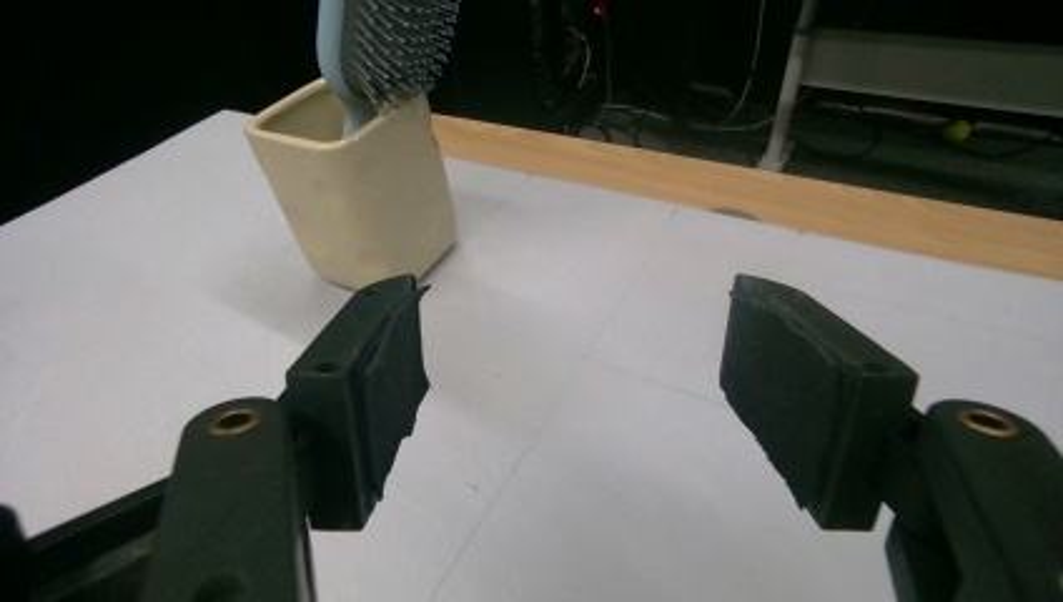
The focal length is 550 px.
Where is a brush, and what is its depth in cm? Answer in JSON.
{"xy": [382, 36], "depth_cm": 25.4}
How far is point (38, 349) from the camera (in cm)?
33.9
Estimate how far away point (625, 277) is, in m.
0.329
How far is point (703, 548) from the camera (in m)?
0.211
